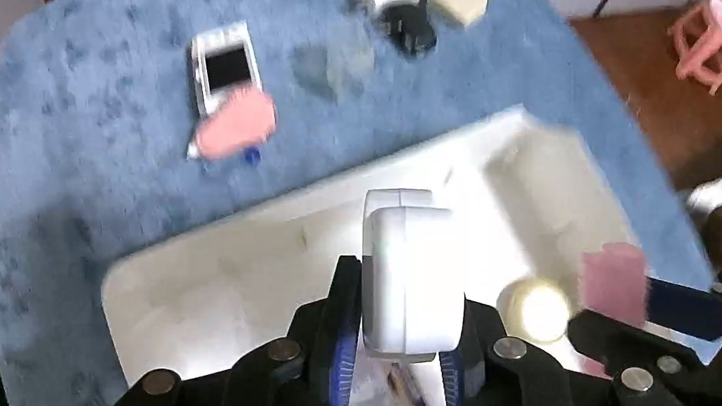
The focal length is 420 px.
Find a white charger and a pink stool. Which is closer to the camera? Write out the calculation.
White charger: pixel (413, 289), depth: about 8.6 cm
Pink stool: pixel (714, 24), depth: about 118.2 cm
Compare the depths: 8.6 < 118.2
Closer to the camera: white charger
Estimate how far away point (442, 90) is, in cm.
36.9
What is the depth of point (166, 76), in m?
0.338
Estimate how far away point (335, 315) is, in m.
0.091
